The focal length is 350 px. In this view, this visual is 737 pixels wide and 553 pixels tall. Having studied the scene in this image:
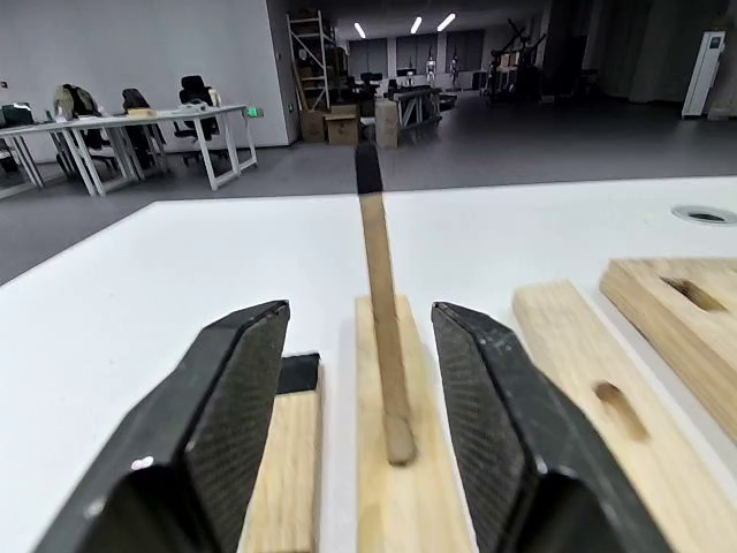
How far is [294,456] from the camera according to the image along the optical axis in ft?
0.495

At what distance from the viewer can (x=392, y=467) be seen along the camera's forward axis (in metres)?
0.142

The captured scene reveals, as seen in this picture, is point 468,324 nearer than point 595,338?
Yes

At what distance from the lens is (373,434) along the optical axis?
15.6 centimetres

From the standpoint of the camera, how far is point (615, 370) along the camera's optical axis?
0.165 meters

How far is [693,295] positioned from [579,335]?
95 mm

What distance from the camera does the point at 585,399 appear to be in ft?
0.506

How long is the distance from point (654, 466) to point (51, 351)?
1.165ft

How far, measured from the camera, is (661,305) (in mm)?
200

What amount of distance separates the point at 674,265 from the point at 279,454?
10.65 inches

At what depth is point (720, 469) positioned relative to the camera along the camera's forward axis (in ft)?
0.475

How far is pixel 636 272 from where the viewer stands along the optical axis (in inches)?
9.03

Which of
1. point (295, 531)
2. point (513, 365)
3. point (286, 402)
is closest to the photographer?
point (513, 365)

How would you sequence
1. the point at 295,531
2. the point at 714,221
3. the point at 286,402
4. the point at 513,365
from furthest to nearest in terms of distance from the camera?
the point at 714,221
the point at 286,402
the point at 295,531
the point at 513,365

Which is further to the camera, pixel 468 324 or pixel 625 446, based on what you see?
pixel 625 446

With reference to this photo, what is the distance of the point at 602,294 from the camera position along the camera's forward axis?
25.6 centimetres

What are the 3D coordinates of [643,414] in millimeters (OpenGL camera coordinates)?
(114, -49, -144)

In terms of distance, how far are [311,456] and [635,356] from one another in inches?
7.44

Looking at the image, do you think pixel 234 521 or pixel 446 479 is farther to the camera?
pixel 446 479

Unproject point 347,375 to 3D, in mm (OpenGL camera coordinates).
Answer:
(-12, -48, -208)

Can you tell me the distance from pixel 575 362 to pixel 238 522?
16.5cm

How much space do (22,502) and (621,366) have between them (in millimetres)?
286

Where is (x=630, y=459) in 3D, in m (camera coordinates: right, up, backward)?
(0.098, -0.061, -0.130)
